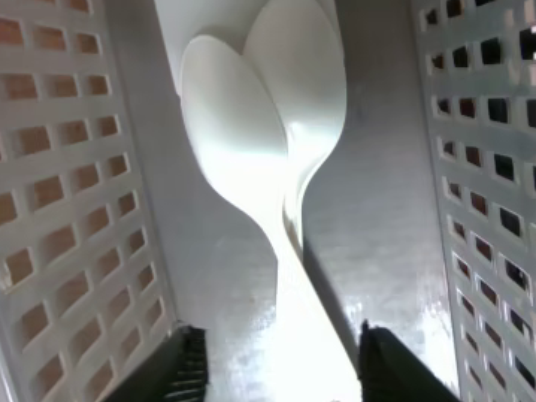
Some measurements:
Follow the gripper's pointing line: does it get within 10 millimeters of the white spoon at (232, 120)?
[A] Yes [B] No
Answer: B
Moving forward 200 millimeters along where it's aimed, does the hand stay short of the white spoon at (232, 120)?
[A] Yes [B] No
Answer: B
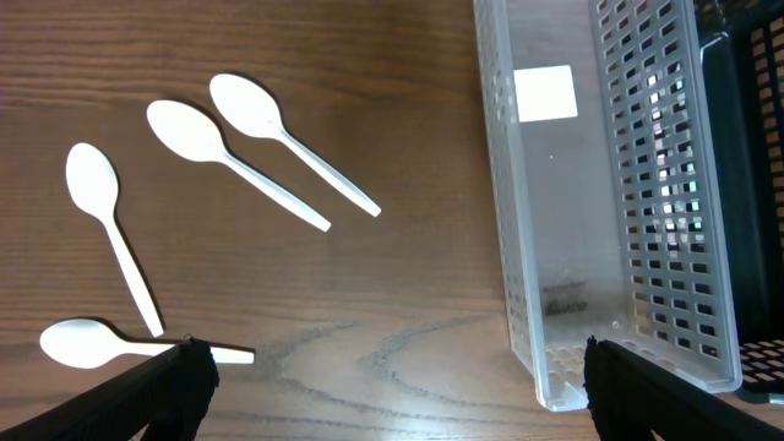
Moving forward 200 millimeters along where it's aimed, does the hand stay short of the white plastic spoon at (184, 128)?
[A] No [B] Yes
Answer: B
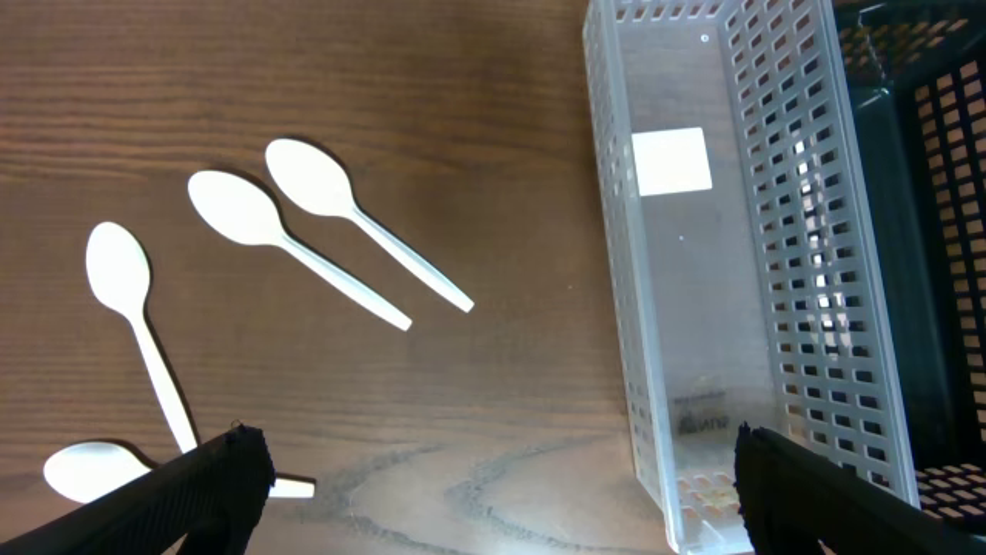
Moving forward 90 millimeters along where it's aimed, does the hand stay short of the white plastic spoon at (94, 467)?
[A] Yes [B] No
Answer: A
